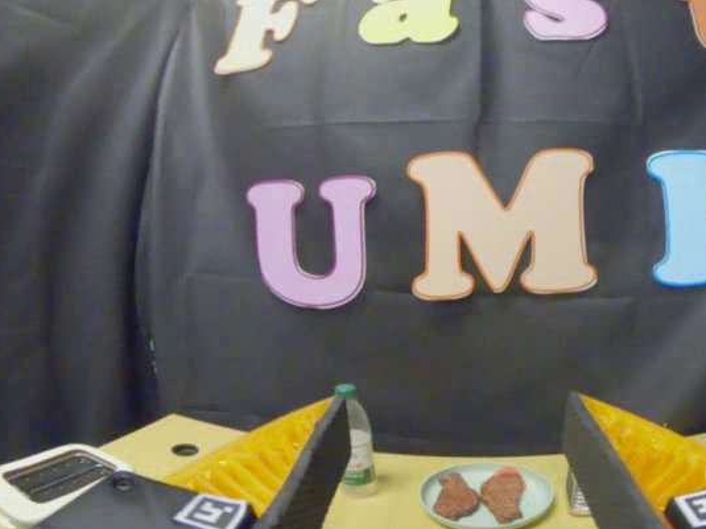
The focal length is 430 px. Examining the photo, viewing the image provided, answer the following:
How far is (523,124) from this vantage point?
720 mm

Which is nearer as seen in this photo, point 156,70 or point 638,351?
point 638,351

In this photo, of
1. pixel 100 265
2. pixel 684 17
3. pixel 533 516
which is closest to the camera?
pixel 533 516

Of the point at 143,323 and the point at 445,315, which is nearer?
the point at 445,315

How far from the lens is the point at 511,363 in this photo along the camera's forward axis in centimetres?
76.9

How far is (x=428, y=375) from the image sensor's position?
82.6 centimetres

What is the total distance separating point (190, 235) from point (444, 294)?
2.002 ft

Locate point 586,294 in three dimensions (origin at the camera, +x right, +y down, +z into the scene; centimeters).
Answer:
(42.4, 7.0, 71.0)

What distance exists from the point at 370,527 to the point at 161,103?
116.3cm

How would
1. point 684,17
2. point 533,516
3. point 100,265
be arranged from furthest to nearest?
point 100,265 → point 684,17 → point 533,516

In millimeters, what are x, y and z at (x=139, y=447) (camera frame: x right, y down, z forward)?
(-452, 412, 713)

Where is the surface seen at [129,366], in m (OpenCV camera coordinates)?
(-0.584, 0.295, 0.974)

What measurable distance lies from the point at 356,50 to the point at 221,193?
1.534 feet

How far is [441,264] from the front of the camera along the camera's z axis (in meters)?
0.798

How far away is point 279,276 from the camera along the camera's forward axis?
91.6 cm

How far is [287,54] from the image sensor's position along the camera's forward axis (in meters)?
0.889

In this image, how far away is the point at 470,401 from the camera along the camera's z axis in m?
0.802

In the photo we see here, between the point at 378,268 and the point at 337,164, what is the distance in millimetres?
254

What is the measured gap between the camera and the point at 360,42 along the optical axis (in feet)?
2.701

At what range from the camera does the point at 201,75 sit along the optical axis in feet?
3.178

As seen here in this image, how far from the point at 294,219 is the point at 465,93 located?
1.475 feet

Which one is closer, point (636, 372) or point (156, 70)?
point (636, 372)

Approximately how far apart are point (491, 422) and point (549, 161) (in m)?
0.604
